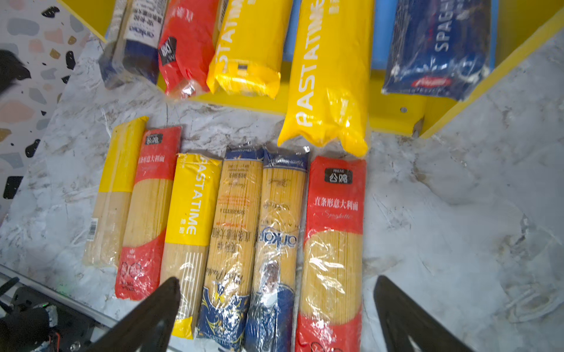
What's the minimum gripper opening that fits around the red pack at <138, 277>? [millimeters]
Answer:
My estimate is 73 mm.
Of the dark blue pack at <439, 50> and the red pack at <138, 277>, which is a longer way from the camera?
Answer:
I think the red pack.
